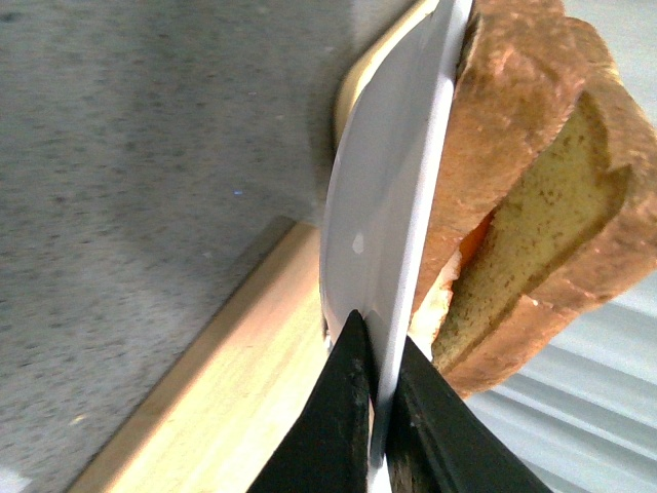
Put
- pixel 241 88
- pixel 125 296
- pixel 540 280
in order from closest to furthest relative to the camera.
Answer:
pixel 540 280, pixel 125 296, pixel 241 88

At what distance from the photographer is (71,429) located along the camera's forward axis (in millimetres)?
154

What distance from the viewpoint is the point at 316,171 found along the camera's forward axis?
0.274 m

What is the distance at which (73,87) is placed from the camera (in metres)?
0.114

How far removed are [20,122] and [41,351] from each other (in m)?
0.072

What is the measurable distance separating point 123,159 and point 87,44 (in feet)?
0.115

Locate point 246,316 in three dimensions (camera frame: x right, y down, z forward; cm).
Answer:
(-4.5, 3.5, 22.5)

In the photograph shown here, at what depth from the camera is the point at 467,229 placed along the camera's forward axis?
0.093m

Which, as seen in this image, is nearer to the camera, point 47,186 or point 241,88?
point 47,186

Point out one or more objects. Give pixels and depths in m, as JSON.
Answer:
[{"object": "plate", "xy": [385, 186], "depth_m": 0.083}]

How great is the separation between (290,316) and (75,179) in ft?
0.578

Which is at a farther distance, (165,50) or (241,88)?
(241,88)

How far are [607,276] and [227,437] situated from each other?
9.06 inches

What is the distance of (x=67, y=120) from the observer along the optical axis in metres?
0.115

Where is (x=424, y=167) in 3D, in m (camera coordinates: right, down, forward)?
(0.016, -0.014, 0.069)

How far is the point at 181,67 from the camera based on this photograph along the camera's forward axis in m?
0.146

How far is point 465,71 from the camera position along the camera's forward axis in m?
0.068

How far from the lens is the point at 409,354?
0.082 m
